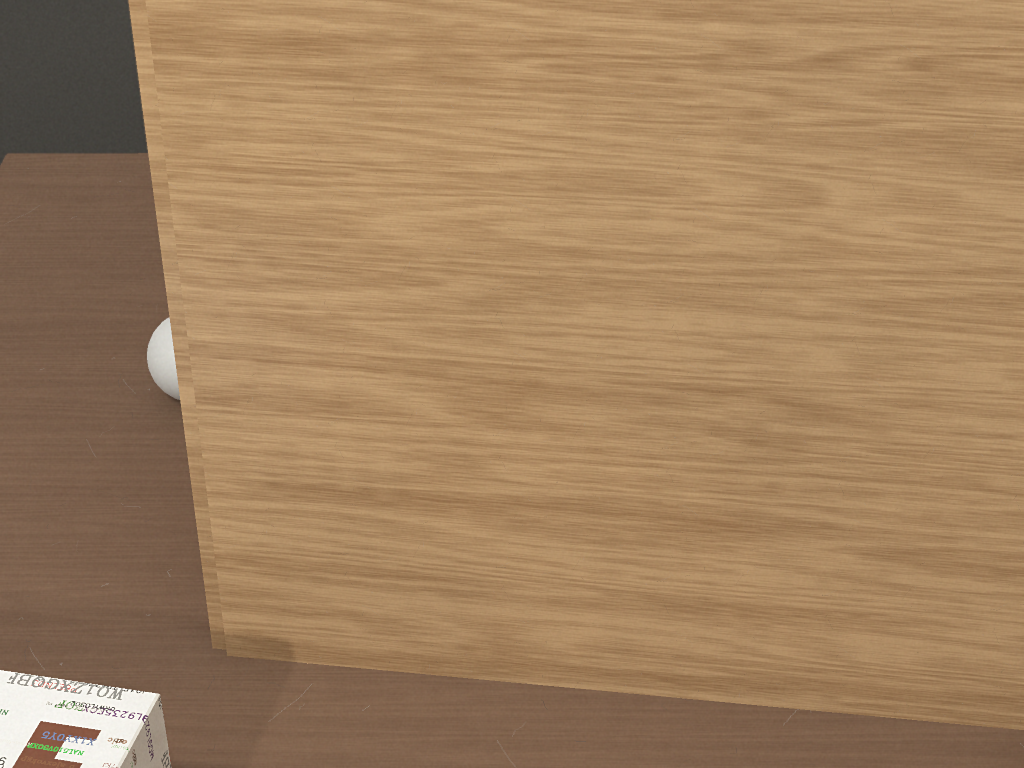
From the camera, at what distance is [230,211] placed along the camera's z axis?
0.658m

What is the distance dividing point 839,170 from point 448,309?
0.141m

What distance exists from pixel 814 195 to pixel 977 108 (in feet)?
0.189

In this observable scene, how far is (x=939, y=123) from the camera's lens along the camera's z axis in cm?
60.2

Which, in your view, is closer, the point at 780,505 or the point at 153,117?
the point at 153,117

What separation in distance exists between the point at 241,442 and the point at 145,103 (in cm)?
13.4

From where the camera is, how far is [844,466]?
67.8cm

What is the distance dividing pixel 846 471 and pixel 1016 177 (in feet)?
0.410

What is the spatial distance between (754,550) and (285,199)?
210 millimetres

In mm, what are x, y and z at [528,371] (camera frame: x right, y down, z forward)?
(6, -4, 676)

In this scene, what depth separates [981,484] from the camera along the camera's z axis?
2.208 ft

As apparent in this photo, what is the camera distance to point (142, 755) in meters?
0.637

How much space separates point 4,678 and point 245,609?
123 millimetres

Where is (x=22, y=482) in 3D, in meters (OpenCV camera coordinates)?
(-0.218, 0.044, 0.870)

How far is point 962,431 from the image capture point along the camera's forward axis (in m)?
0.662

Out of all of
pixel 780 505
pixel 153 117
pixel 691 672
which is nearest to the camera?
pixel 153 117

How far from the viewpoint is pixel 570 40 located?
1.986 ft

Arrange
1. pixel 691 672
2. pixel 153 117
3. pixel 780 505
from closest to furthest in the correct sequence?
pixel 153 117 < pixel 780 505 < pixel 691 672

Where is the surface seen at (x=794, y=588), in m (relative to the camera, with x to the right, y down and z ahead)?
(0.103, 0.074, 0.711)

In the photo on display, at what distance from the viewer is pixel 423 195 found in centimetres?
64.4

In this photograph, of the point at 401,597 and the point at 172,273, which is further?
the point at 401,597

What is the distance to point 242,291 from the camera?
26.59 inches
